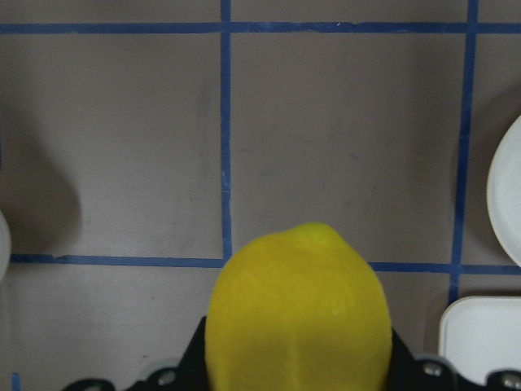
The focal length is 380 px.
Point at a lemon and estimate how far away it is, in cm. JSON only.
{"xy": [299, 322], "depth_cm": 13.3}
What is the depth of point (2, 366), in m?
0.436
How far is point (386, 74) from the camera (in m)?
0.368
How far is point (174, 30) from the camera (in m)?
0.371
